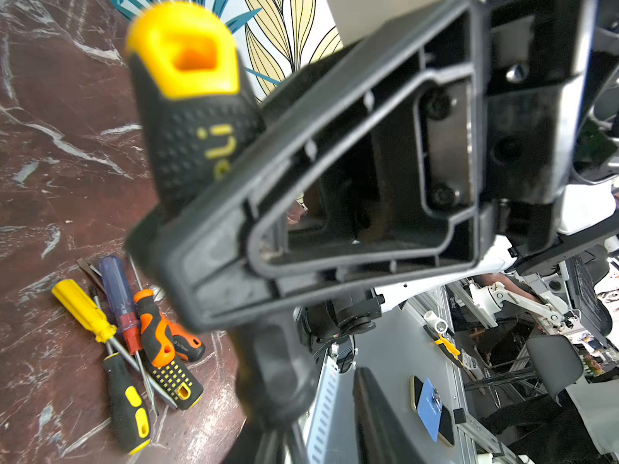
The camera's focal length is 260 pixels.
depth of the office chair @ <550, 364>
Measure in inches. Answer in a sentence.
The depth of the office chair @ <550, 364> is 64.5 in.
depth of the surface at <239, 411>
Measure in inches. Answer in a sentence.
The depth of the surface at <239, 411> is 12.9 in.
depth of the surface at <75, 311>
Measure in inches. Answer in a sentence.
The depth of the surface at <75, 311> is 10.2 in.
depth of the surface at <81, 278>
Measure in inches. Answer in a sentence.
The depth of the surface at <81, 278> is 11.4 in.
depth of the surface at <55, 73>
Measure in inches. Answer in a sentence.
The depth of the surface at <55, 73> is 15.1 in.
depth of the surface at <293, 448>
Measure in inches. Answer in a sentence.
The depth of the surface at <293, 448> is 2.7 in.
